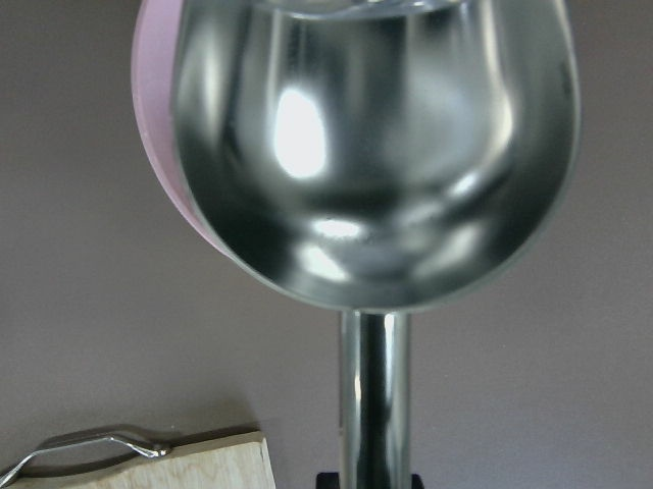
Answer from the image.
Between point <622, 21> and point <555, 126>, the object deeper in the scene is point <622, 21>.
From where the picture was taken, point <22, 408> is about 30.5cm away.
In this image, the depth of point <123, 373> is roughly 30.7cm.
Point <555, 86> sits 12.3cm from the camera.
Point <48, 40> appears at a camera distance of 29.6cm.
